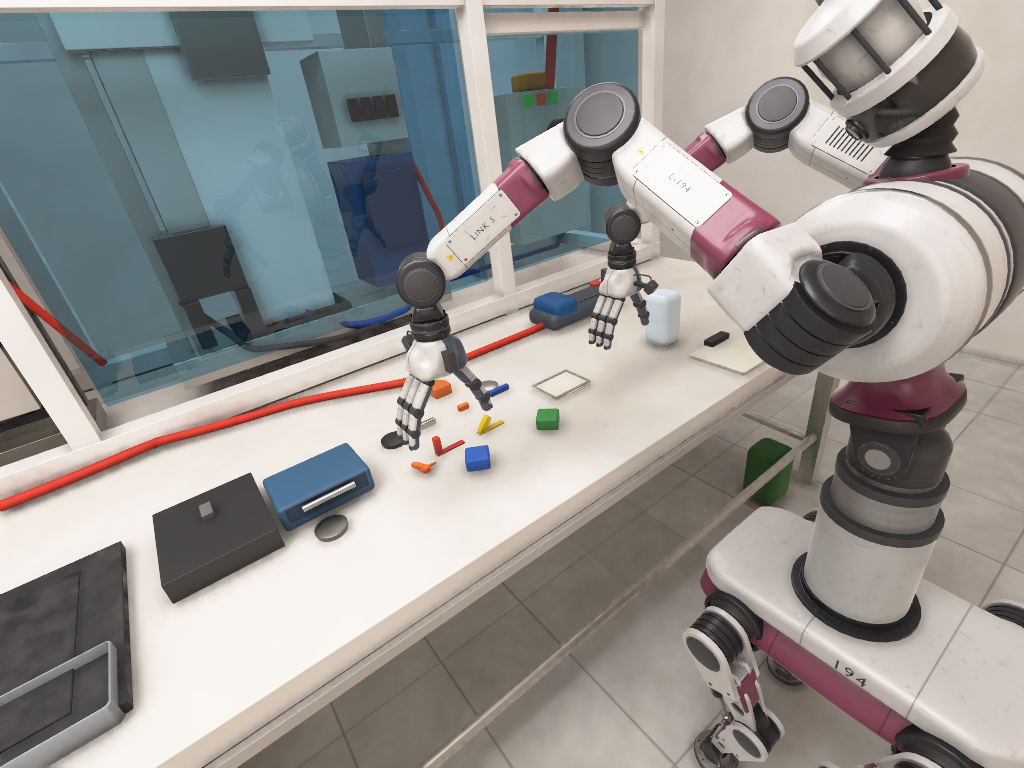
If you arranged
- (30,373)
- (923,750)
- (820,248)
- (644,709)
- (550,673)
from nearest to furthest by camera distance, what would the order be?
(820,248)
(923,750)
(30,373)
(644,709)
(550,673)

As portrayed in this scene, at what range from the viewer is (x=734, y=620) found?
3.095 feet

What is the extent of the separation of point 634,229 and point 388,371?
32.90 inches

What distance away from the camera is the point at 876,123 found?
1.875 ft

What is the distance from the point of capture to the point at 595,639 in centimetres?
148.1

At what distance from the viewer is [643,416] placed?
1126mm

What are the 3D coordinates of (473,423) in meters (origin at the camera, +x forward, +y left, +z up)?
(1.184, 0.091, -0.094)

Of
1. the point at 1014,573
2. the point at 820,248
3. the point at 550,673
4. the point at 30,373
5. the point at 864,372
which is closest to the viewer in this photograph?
the point at 820,248

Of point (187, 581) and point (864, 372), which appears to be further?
point (187, 581)

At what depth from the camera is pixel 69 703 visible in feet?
2.148

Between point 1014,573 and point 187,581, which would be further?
point 1014,573

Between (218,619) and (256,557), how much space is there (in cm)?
11.4

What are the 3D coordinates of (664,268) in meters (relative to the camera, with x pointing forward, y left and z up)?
(2.044, -0.625, 0.473)

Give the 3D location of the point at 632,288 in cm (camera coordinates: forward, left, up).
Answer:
(104.7, -25.3, 20.0)

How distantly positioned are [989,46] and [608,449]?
271.9 centimetres

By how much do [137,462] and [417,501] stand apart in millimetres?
765

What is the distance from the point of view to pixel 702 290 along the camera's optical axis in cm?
177.4

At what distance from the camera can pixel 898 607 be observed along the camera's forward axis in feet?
2.668

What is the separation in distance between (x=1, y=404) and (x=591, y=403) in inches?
56.26

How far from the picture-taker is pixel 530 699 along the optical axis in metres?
1.352

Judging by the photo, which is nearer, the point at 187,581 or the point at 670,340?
the point at 187,581

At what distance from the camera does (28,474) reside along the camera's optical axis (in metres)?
1.113

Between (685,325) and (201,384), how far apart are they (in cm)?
142.9
